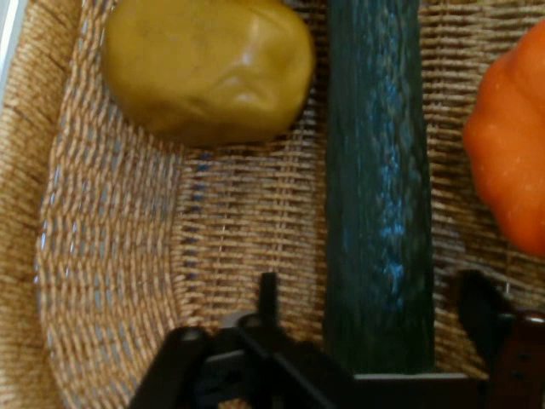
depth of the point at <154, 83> 19.9 centimetres
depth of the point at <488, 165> 17.4 centimetres
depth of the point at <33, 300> 19.5 centimetres
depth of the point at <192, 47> 19.6 centimetres
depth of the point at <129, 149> 23.7 centimetres
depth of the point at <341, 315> 18.3 centimetres
